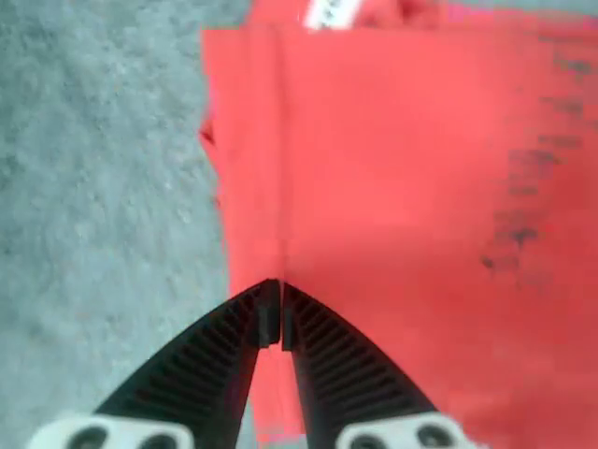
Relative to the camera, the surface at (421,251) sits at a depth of 13 centimetres.
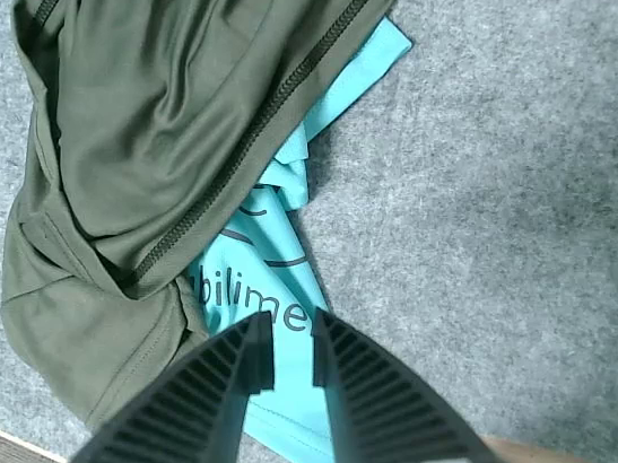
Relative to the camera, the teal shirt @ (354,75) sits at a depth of 25 centimetres.
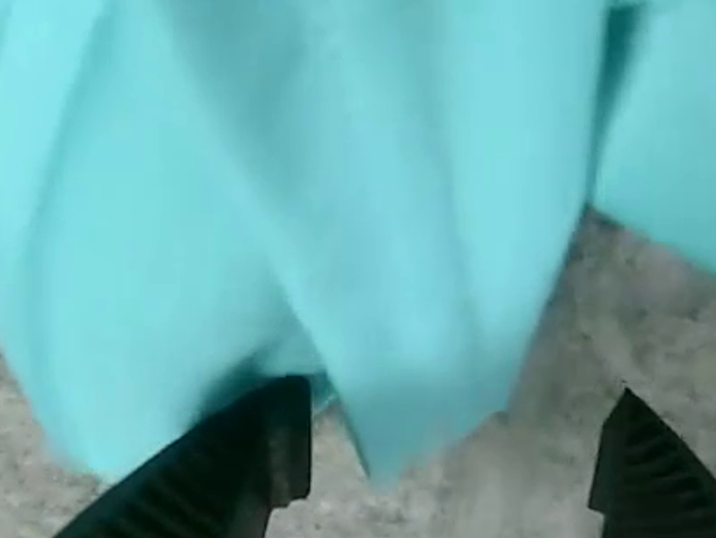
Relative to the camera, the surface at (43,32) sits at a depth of 11 centimetres.
